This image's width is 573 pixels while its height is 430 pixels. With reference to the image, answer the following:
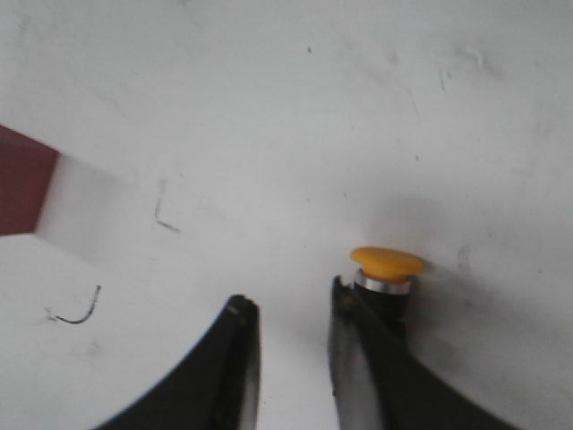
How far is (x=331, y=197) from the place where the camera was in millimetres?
255

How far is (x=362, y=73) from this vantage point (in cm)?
24.9

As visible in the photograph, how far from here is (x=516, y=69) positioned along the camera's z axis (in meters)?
0.230

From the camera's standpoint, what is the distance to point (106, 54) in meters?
0.287

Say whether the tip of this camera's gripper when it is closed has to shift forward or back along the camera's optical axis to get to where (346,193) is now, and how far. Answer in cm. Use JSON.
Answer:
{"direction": "forward", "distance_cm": 13.7}

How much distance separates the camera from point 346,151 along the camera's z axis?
0.828ft

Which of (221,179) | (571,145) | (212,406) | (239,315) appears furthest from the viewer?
(221,179)

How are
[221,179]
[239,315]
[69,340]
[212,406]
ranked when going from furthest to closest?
[69,340] > [221,179] > [239,315] > [212,406]

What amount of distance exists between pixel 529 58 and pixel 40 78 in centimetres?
29.8

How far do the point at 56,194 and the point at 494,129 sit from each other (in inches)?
10.77

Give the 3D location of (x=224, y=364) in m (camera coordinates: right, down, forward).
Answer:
(-0.011, 0.029, 0.080)

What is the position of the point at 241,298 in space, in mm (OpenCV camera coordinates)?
(-11, 23, 110)

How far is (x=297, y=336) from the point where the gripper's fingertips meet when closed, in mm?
153

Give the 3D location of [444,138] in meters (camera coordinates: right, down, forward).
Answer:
(0.087, -0.036, 0.239)

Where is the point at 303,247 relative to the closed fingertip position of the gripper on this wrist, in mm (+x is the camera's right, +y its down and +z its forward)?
(8, -7, 143)

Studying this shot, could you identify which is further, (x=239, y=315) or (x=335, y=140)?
(x=335, y=140)

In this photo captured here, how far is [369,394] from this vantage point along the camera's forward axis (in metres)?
0.071

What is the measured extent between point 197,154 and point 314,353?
139mm

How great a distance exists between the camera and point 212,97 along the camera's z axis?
271 mm

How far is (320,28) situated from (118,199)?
0.165 meters

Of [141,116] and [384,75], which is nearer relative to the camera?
[384,75]

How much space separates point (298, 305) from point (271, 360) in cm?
3.8

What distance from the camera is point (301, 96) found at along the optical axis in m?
0.258

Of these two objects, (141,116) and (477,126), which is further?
(141,116)

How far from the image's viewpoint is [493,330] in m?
0.235

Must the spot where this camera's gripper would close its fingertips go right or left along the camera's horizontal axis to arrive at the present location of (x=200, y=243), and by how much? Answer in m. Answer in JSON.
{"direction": "left", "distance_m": 0.055}

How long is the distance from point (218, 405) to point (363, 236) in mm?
192
